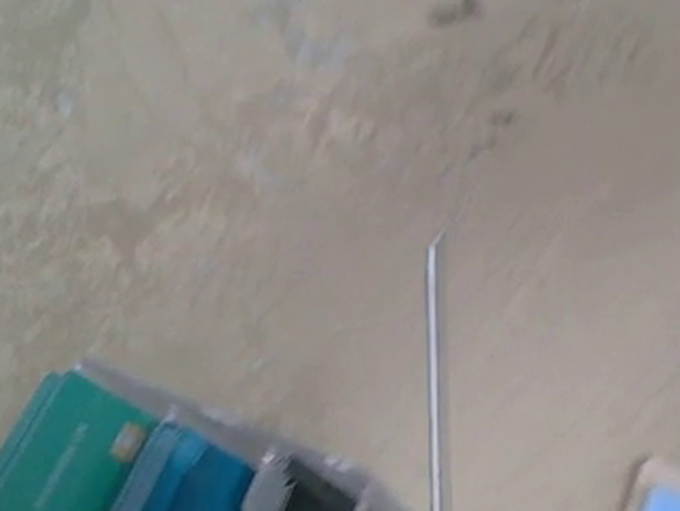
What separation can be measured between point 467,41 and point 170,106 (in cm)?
15.0

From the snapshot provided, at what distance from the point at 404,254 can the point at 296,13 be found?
156mm

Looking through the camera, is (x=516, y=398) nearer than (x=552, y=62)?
Yes

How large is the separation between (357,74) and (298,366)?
0.16 meters

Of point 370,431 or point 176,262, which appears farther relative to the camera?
point 176,262

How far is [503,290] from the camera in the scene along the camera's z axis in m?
0.34

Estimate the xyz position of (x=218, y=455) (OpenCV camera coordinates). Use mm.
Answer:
(-38, 63, 261)

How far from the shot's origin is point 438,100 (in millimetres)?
398

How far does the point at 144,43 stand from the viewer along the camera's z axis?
0.43 m

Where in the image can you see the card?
(438, 419)

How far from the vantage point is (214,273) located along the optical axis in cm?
35.6

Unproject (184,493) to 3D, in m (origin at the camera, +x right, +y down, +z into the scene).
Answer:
(-0.047, 0.073, 0.253)

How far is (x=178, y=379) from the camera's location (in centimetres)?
33.2

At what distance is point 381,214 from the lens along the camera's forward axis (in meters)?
0.37

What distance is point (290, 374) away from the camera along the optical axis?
32.9 centimetres

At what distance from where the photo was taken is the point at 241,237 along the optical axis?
0.36m

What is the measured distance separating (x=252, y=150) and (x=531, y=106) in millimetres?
134

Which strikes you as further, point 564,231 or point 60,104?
point 60,104
